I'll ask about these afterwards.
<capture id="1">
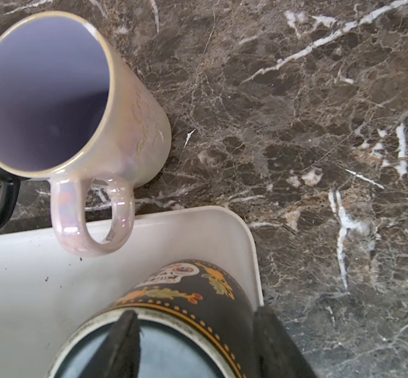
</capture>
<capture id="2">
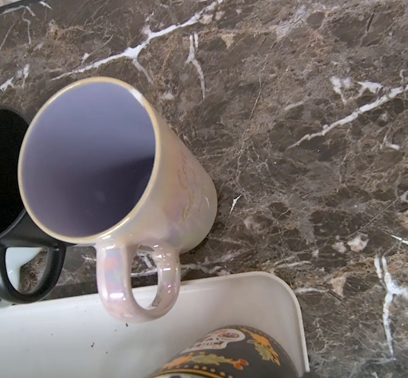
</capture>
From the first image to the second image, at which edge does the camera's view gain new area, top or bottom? Top.
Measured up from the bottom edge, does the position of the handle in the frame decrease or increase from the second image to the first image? Increase.
